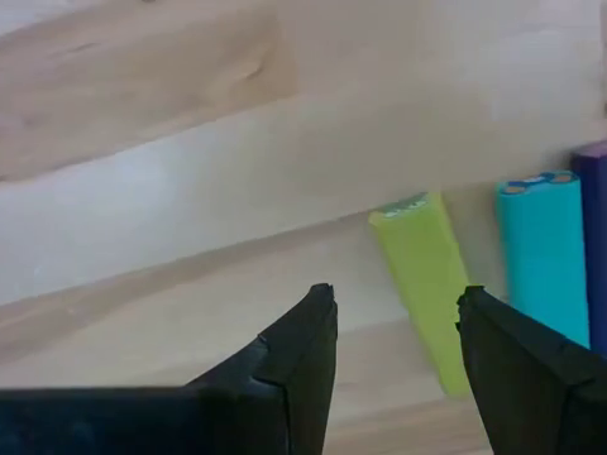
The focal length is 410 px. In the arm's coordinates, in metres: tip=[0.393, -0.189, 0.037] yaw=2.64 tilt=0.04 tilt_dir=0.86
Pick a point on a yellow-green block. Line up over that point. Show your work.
Yellow-green block: at (412, 223)
Where the gripper would land: (392, 251)
Error right in the image ≈ 0.006 m
Error up in the image ≈ 0.011 m
Image right, in the arm's axes = (cos(yaw), sin(yaw)) = (cos(2.64), sin(2.64)) = (-0.877, 0.481)
Image up, in the arm's axes = (-sin(yaw), cos(yaw)) = (-0.481, -0.877)
Move = error right × image right + error up × image up = 0.006 × (-0.877, 0.481) + 0.011 × (-0.481, -0.877) = (-0.011, -0.007) m
Goal = tip + move = (0.393, -0.189) + (-0.011, -0.007) = (0.382, -0.196) m
Distance to move = √((-0.011)² + (-0.007)²) = 0.013 m
Lined up to begin with (within 0.02 m)? 0.013 < 0.02, so yes
